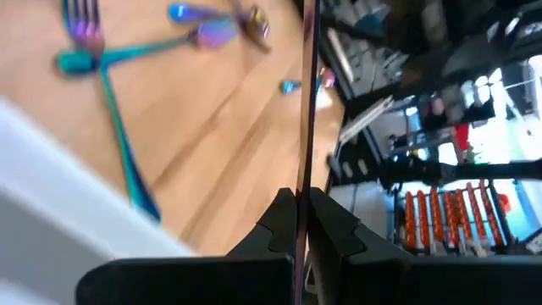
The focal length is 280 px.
Is the spot at pixel <160, 233> more in the foreground than the spot at pixel <380, 238>? (yes/no) Answer: No.
Find the distance between the spot at pixel <269, 158> and the camera. Answer: Approximately 36.0cm.
Please report the distance between the lens and the spot at pixel <210, 160>. Answer: Approximately 27.5cm.
Compare the spot at pixel <207, 237> with the spot at pixel <339, 228>: which one is closer to the camera? Answer: The spot at pixel <339, 228>.
